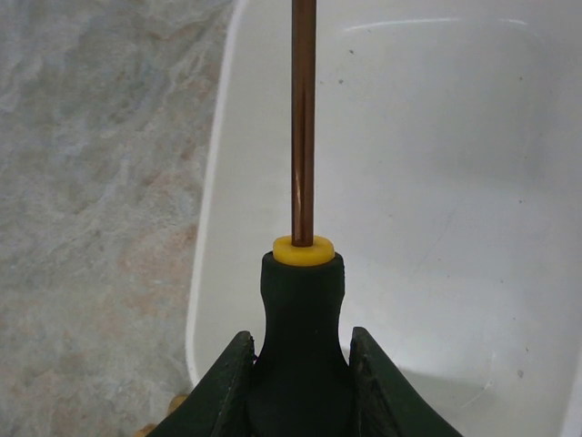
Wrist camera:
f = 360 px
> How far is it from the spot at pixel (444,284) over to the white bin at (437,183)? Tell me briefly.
Just about 2.1 inches.
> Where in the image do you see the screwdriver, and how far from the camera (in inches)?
(303,300), 3.1 inches
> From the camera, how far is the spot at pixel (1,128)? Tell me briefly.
That's 14.6 inches.
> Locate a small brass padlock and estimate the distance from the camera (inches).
The camera can't see the small brass padlock from here.
